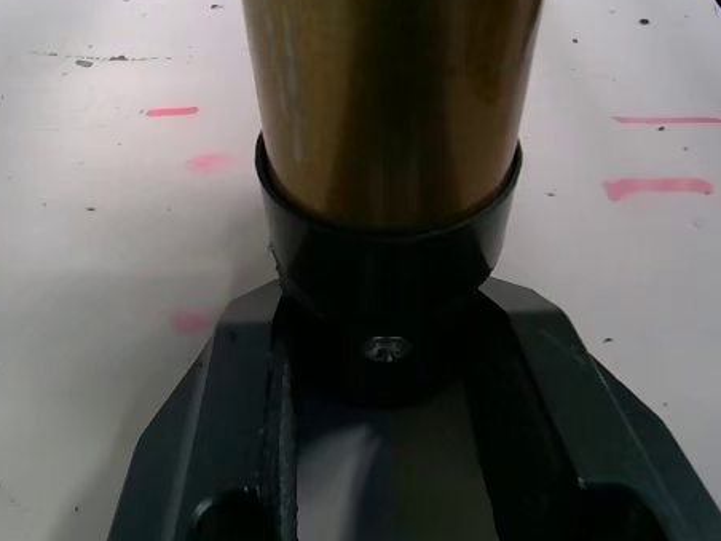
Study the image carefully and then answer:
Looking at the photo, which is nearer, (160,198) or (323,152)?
(323,152)

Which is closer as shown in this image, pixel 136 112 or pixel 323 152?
pixel 323 152

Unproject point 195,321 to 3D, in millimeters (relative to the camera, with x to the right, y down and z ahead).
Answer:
(-27, 8, 100)

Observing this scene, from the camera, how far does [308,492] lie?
8.7 centimetres

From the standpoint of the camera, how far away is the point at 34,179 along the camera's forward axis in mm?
118

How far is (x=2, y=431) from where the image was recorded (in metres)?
0.088

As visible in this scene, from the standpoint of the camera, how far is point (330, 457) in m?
0.090

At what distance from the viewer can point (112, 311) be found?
101 mm

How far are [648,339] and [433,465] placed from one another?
42mm

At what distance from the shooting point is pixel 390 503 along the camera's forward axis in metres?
0.087

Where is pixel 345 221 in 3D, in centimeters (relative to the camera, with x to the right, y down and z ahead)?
(-0.2, -0.5, 6.5)

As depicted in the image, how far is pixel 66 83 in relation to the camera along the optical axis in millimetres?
137

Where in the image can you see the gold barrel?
(386, 11)

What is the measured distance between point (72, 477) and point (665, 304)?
0.097 meters

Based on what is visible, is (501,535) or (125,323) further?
(125,323)

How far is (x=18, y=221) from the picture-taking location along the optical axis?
11.2 cm

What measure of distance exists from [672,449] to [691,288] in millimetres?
56
